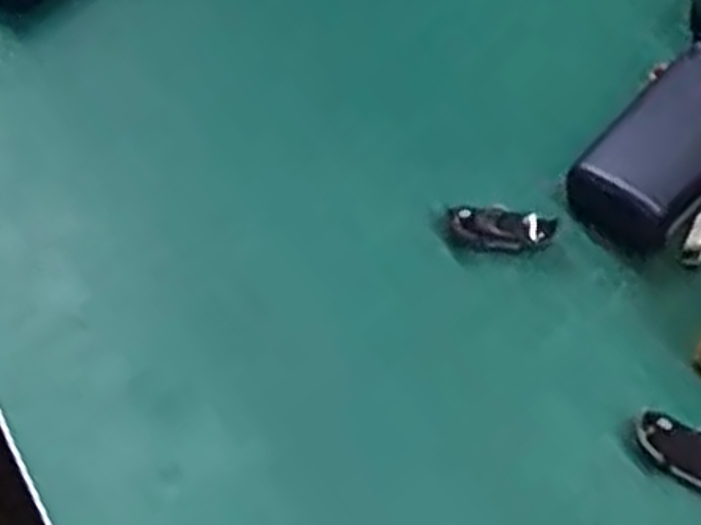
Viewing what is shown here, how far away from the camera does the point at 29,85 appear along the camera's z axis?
455 millimetres

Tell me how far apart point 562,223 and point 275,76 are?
140 millimetres

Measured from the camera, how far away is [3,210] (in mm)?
422

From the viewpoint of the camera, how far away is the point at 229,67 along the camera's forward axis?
47.2 centimetres

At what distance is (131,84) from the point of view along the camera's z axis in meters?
0.46

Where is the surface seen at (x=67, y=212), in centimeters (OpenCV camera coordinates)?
(-11.3, -2.0, 42.5)

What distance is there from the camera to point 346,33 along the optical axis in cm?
49.8

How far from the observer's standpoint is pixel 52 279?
40.0 centimetres

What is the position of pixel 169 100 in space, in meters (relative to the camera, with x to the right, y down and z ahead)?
(-0.078, -0.070, 0.458)

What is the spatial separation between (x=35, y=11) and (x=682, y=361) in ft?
1.05

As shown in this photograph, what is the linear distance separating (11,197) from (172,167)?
66mm

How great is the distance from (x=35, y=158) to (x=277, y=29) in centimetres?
12.5

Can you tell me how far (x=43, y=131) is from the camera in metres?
0.45

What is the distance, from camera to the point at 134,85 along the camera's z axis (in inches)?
17.96

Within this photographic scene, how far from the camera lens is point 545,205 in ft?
1.45

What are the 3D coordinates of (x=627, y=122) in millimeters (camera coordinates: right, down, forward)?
(111, -57, 443)

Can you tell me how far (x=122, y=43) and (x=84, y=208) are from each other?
0.09 m
